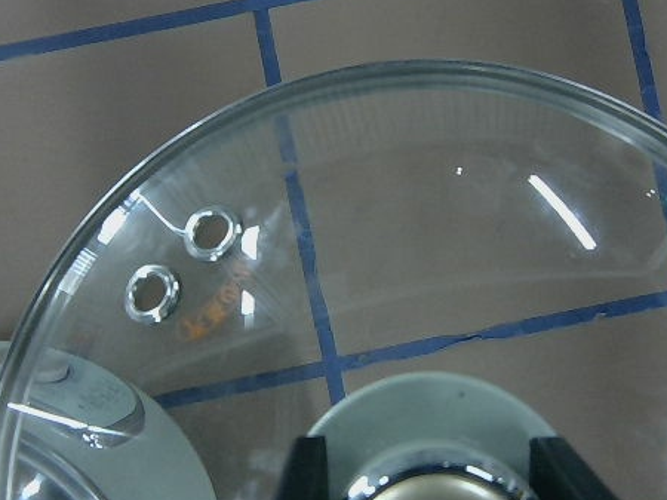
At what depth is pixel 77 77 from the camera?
1.460 ft

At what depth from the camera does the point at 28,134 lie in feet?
1.47

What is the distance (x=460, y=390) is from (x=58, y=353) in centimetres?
12.9

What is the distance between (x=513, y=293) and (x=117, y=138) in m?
0.27

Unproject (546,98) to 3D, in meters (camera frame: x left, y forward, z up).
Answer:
(-0.066, 0.207, 0.047)

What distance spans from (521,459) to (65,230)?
0.37m

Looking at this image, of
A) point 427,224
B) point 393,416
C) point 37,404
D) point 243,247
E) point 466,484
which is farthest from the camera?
point 427,224

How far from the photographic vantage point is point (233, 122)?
8.49 inches

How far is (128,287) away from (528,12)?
317mm

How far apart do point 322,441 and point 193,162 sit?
0.11 metres

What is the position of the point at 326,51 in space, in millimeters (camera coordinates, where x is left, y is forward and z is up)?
(4, 436, 127)

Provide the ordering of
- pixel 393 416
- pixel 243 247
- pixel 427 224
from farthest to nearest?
1. pixel 427 224
2. pixel 243 247
3. pixel 393 416

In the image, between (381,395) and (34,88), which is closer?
(381,395)

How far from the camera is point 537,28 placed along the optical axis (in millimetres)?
427

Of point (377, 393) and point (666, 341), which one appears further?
point (666, 341)

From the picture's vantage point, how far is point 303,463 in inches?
5.54

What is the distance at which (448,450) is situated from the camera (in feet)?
0.47

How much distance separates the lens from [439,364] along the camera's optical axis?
0.44 m

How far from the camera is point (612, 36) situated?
0.42 m

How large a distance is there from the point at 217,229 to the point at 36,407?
0.285 ft

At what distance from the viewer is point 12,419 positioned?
0.709ft

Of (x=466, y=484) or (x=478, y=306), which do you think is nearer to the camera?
(x=466, y=484)

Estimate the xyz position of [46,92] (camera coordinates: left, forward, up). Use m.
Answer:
(0.182, 0.446, 0.100)
